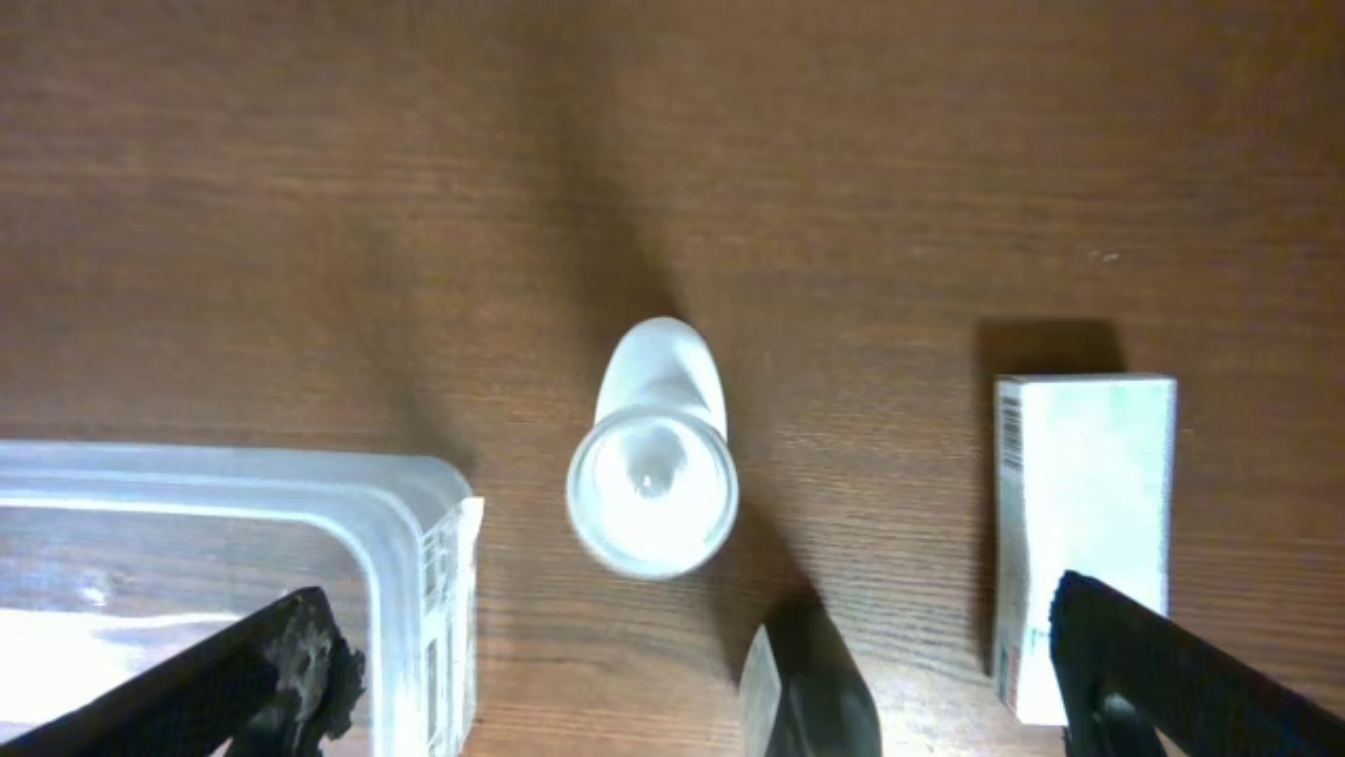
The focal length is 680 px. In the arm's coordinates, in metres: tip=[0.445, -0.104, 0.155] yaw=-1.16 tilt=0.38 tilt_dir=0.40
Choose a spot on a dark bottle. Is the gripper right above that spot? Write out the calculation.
Dark bottle: at (810, 713)
Spot straight below the gripper: (666, 517)
Gap right in the picture: about 0.043 m
Gap up in the picture: about -0.068 m
Picture right, in the arm's axes = (cos(yaw), sin(yaw)) = (cos(-1.16), sin(-1.16)) = (0.399, -0.917)
Picture up, in the arm's axes = (-sin(yaw), cos(yaw)) = (0.917, 0.399)
Move = gap right * picture right + gap up * picture up = 0.043 * (0.399, -0.917) + (-0.068) * (0.917, 0.399) = (-0.045, -0.067) m
Target = tip + move = (0.445, -0.104) + (-0.045, -0.067) = (0.400, -0.171) m
Distance to move = sqrt((-0.045)^2 + (-0.067)^2) = 0.081 m
Lined up (within 0.02 m)? 0.081 >= 0.02, so no
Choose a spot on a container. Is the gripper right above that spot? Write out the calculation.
Container: at (160, 537)
Spot straight below the gripper: (666, 517)
Gap right in the picture: about -0.199 m
Gap up in the picture: about -0.038 m
Picture right, in the arm's axes = (cos(yaw), sin(yaw)) = (cos(-1.16), sin(-1.16)) = (0.399, -0.917)
Picture up, in the arm's axes = (-sin(yaw), cos(yaw)) = (0.917, 0.399)
Move = gap right * picture right + gap up * picture up = -0.199 * (0.399, -0.917) + (-0.038) * (0.917, 0.399) = (-0.114, 0.167) m
Target = tip + move = (0.445, -0.104) + (-0.114, 0.167) = (0.331, 0.063) m
Distance to move = sqrt((-0.114)^2 + 0.167^2) = 0.202 m
Lined up (within 0.02 m)? 0.202 >= 0.02, so no
